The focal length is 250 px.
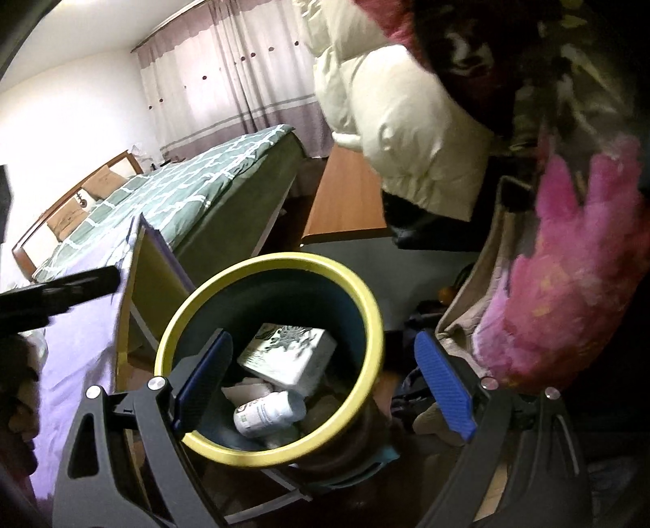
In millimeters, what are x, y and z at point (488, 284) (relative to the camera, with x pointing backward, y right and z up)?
(-158, 125, -14)

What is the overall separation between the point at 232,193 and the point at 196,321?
89.0cm

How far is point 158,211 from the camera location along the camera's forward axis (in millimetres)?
992

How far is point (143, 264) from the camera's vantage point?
0.47 metres

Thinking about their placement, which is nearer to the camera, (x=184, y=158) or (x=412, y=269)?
(x=412, y=269)

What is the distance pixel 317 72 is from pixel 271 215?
115.9 cm

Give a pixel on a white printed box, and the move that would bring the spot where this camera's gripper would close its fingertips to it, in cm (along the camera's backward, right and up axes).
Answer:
(289, 353), offset (-14.0, -3.9, -6.4)

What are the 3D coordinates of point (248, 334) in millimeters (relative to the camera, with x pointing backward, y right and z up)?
(-318, -100, -93)

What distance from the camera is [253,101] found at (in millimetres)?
2322

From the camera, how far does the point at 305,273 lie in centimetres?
28.4

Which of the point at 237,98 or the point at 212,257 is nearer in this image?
the point at 212,257

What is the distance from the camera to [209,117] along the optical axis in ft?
8.05

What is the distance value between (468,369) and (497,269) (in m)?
0.10

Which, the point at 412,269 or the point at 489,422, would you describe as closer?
the point at 489,422

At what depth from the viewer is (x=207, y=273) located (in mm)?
846

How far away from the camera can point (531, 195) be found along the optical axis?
104 mm

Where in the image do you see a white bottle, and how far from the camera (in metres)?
(268, 412), 0.238 metres

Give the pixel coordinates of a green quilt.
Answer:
(183, 179)

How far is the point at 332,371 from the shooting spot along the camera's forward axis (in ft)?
1.06

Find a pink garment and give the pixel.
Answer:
[569,284]
